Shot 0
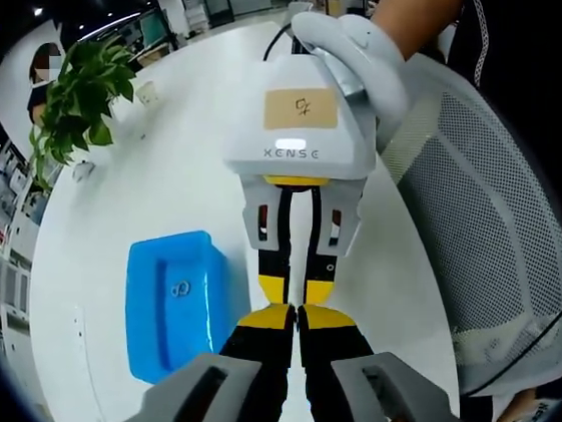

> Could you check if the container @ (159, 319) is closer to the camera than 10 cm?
no
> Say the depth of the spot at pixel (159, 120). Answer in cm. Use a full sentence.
In camera coordinates, the spot at pixel (159, 120) has a depth of 46.5 cm.
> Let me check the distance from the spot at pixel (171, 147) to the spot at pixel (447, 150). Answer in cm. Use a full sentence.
The real-world distance between the spot at pixel (171, 147) and the spot at pixel (447, 150) is approximately 48.6 cm.
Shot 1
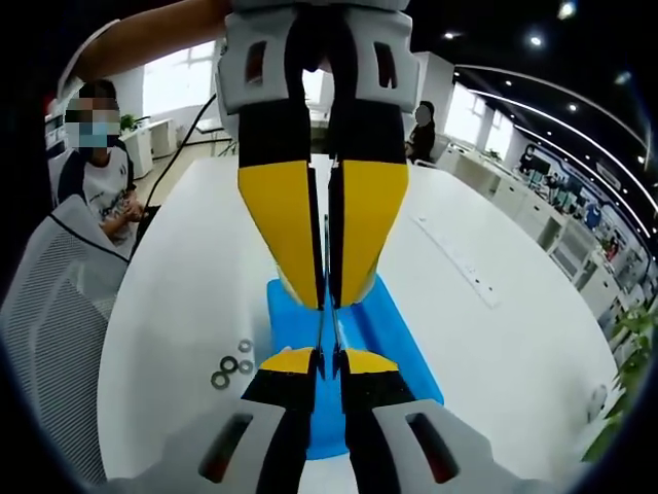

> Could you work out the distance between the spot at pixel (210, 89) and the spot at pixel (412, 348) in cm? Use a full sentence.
The segment joining the spot at pixel (210, 89) and the spot at pixel (412, 348) has a length of 478.8 cm.
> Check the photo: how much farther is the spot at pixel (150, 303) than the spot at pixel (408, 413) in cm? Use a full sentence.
The distance from the camera to the spot at pixel (150, 303) minus the distance to the spot at pixel (408, 413) comes out to 15.4 cm.
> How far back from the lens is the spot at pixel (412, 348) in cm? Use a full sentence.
In this image, the depth of the spot at pixel (412, 348) is roughly 17.0 cm.
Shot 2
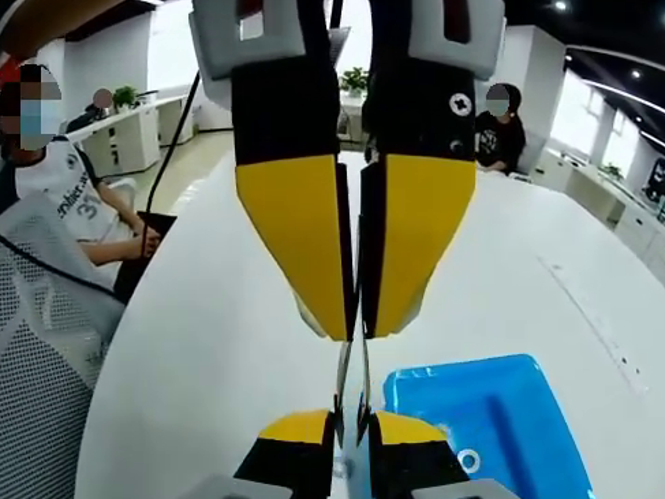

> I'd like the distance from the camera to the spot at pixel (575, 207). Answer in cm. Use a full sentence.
The distance from the camera to the spot at pixel (575, 207) is 72.6 cm.
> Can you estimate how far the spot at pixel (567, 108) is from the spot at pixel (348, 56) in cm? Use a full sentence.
The distance from the spot at pixel (348, 56) to the spot at pixel (567, 108) is 355.0 cm.
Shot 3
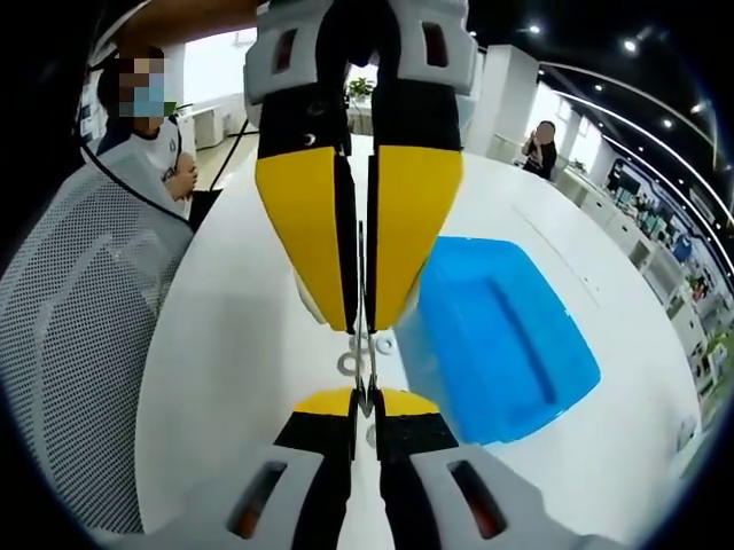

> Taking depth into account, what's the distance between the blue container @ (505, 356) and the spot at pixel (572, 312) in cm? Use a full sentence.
Measured point to point, the blue container @ (505, 356) and the spot at pixel (572, 312) are 16.7 cm apart.
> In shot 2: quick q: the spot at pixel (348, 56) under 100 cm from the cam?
no
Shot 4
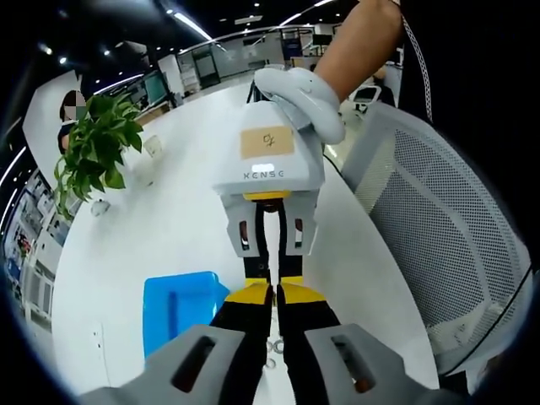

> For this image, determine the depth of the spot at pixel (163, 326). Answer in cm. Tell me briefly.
The depth of the spot at pixel (163, 326) is 17.1 cm.
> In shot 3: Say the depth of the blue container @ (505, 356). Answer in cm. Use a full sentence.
From where the picture was taken, the blue container @ (505, 356) is about 18.0 cm away.
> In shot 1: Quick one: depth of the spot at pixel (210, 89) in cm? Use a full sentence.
The camera sees the spot at pixel (210, 89) at a depth of 281.2 cm.
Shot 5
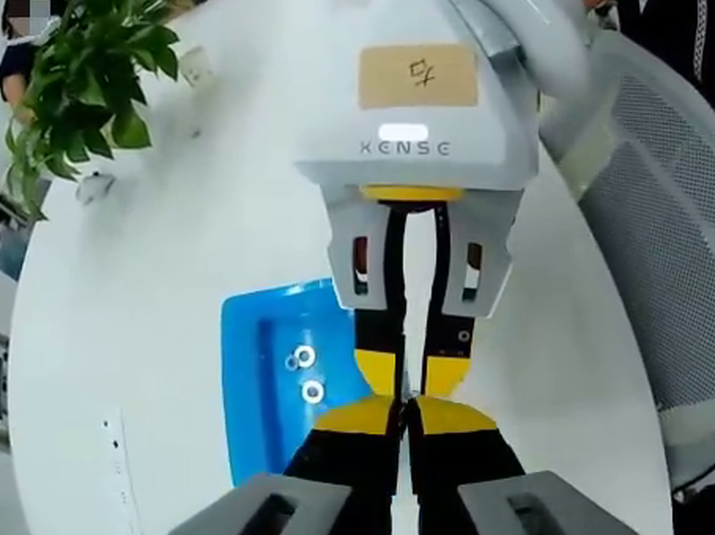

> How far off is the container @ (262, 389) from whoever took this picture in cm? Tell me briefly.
The container @ (262, 389) sits 28.2 cm from the camera.
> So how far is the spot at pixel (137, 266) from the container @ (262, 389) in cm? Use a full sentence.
A string stretched from the spot at pixel (137, 266) to the container @ (262, 389) would measure 27.5 cm.
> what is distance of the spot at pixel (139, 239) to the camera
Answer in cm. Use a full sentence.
Looking through the camera, the spot at pixel (139, 239) is about 42.0 cm away.
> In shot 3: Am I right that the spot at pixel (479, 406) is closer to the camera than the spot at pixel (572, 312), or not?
yes
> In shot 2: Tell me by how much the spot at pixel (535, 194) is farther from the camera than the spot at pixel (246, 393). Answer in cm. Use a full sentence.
The camera's distance to the spot at pixel (535, 194) is greater than its distance to the spot at pixel (246, 393) by 52.1 cm.
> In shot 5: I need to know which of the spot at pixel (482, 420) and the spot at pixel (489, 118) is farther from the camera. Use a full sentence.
Comparing how far the spot at pixel (482, 420) and the spot at pixel (489, 118) are from the camera, the farther is the spot at pixel (482, 420).
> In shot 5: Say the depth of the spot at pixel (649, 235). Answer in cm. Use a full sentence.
The spot at pixel (649, 235) has a depth from the camera of 24.7 cm.
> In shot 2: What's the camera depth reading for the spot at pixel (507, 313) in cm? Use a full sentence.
From the look of it, the spot at pixel (507, 313) is 28.0 cm from the camera.
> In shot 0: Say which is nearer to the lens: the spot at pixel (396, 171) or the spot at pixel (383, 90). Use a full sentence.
Of the spot at pixel (396, 171) and the spot at pixel (383, 90), the shallower in depth is the spot at pixel (383, 90).
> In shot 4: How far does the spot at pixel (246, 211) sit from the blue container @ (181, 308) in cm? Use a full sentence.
The blue container @ (181, 308) and the spot at pixel (246, 211) are 19.5 cm apart.
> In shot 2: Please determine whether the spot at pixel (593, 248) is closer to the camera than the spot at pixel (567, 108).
yes
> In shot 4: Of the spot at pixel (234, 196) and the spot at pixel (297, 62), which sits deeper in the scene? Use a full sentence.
Seen from the camera, of the spot at pixel (234, 196) and the spot at pixel (297, 62) the further one is the spot at pixel (297, 62).
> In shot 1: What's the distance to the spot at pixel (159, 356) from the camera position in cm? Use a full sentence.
The range from the camera to the spot at pixel (159, 356) is 16.0 cm.
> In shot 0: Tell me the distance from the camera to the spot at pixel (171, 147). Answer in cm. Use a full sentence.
The range from the camera to the spot at pixel (171, 147) is 38.3 cm.
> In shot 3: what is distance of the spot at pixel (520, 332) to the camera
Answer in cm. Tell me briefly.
The depth of the spot at pixel (520, 332) is 19.9 cm.
